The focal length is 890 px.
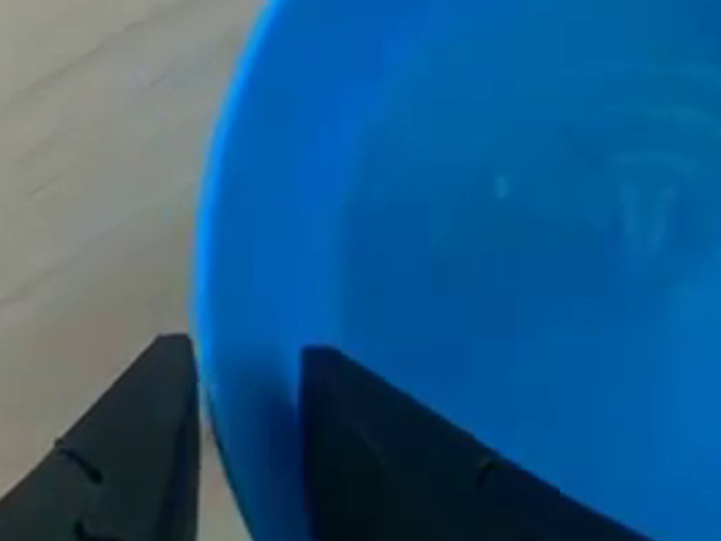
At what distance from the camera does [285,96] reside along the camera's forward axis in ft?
0.35

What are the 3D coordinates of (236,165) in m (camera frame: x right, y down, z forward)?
(-0.014, -0.012, 0.101)

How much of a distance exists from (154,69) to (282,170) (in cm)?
3.3

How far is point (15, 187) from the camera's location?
0.13 meters

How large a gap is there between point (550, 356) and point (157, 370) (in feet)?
0.22

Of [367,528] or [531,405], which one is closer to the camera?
[367,528]

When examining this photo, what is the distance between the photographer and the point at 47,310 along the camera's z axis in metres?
0.13

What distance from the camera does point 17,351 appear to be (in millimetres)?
133

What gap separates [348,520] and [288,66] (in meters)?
0.05

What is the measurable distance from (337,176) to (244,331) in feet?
0.11

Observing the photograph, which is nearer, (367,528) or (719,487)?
(367,528)

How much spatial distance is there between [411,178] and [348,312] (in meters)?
0.02

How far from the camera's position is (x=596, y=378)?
0.467 feet

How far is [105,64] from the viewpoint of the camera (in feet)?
0.43

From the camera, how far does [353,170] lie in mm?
132

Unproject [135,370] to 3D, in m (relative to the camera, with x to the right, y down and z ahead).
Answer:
(-0.024, 0.011, 0.094)

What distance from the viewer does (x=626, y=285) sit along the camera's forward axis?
0.14m

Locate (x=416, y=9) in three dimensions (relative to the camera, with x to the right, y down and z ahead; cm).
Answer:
(0.7, -3.6, 12.4)

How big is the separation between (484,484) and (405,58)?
0.07 metres

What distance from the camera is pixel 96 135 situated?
0.431ft

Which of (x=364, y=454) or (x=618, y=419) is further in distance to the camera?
(x=618, y=419)
